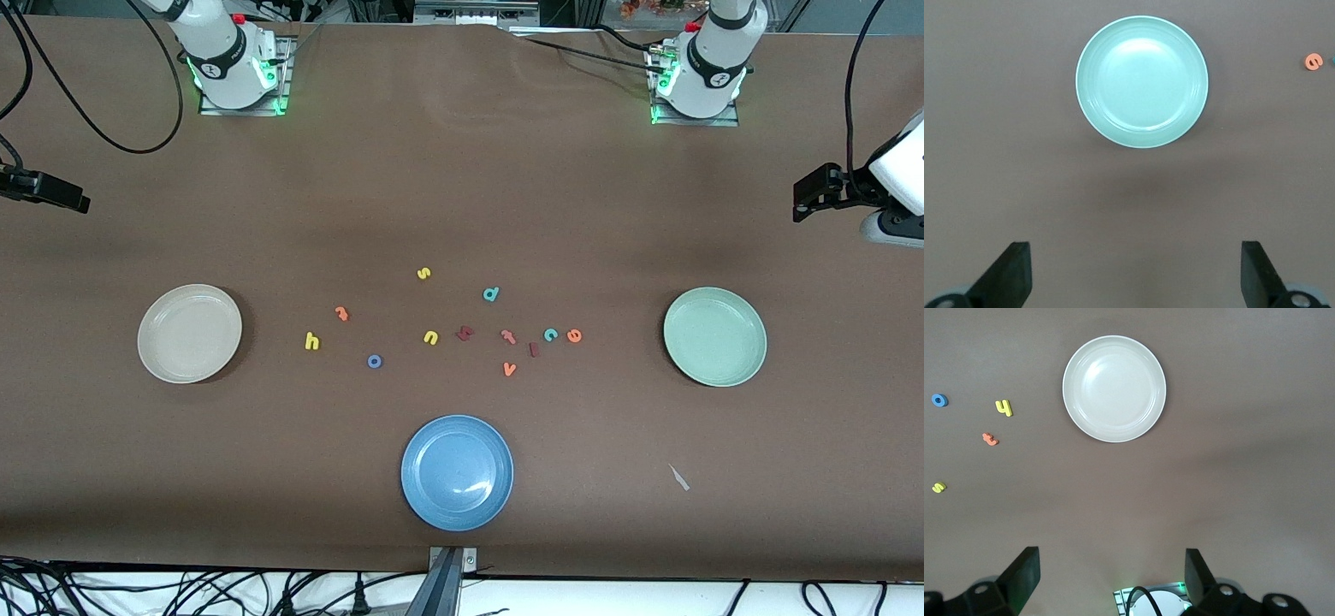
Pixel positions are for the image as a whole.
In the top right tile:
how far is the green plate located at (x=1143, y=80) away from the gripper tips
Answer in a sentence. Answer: The separation between the fingertips and the green plate located at (x=1143, y=80) measures 0.399 metres.
